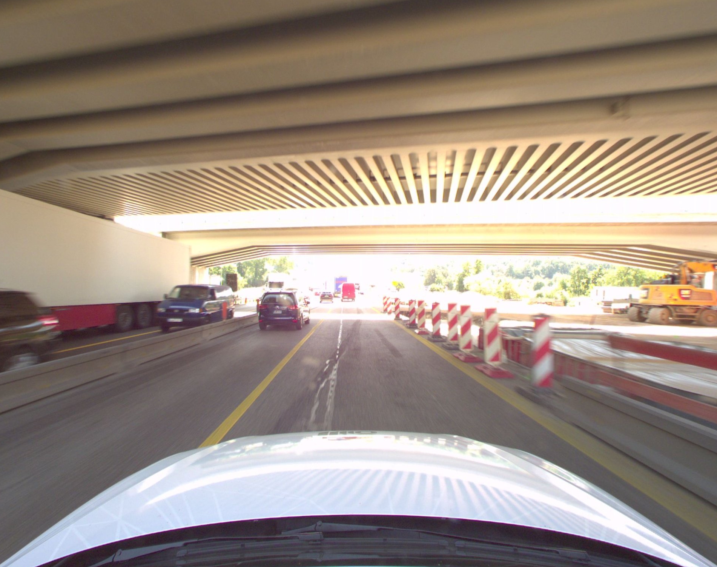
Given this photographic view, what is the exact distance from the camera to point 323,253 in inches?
1547

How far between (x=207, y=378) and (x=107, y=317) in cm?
868

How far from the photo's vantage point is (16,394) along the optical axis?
472 centimetres

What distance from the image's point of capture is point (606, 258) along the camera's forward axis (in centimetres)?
3599

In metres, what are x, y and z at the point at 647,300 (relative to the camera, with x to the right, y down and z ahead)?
(18.35, 1.08, 24.25)

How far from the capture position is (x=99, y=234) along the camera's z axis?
1204 centimetres

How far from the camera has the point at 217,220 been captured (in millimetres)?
33231

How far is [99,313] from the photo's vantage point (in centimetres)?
1216

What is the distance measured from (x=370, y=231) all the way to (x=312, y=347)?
21.4 m

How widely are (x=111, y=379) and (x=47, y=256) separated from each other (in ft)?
19.8

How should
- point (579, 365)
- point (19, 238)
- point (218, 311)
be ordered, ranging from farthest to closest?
point (218, 311), point (19, 238), point (579, 365)

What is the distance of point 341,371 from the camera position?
716cm

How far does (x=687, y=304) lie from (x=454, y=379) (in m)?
25.0

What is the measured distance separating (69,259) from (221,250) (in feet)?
75.8

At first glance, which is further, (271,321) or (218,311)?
(218,311)

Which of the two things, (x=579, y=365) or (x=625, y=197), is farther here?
(x=625, y=197)

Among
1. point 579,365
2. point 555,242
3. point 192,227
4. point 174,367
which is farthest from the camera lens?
point 192,227

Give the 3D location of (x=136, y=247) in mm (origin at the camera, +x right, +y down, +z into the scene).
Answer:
(-8935, -1408, 14313)

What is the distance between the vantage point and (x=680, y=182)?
18049 mm

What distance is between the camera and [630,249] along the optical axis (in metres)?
30.5

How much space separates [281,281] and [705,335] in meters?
42.8

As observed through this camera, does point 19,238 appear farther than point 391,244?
No

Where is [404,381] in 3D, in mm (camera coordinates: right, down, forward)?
(792, 1682, 6400)
